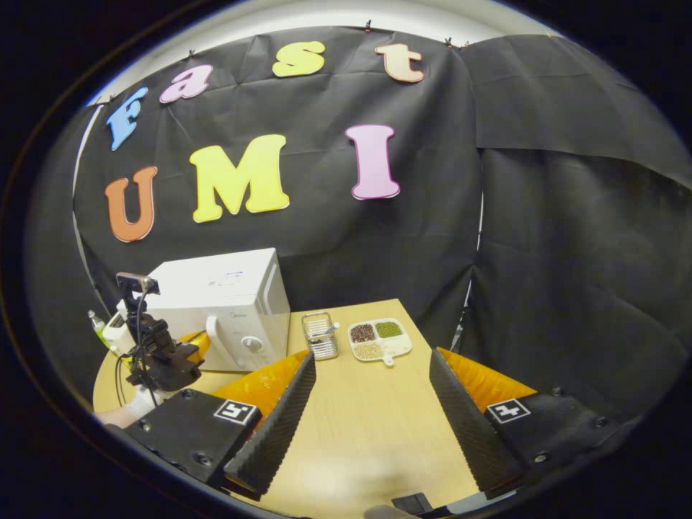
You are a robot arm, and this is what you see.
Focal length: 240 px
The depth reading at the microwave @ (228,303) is thirty-nine centimetres.
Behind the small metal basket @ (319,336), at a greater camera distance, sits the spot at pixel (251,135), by ten centimetres.
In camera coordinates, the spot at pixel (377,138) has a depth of seventy centimetres.
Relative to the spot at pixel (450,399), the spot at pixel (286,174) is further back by sixty-three centimetres.
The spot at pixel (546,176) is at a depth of forty-eight centimetres.
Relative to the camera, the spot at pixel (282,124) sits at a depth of sixty-five centimetres.
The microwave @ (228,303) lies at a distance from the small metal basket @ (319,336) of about twenty-five centimetres.
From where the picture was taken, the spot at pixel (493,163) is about sixty-nine centimetres away.
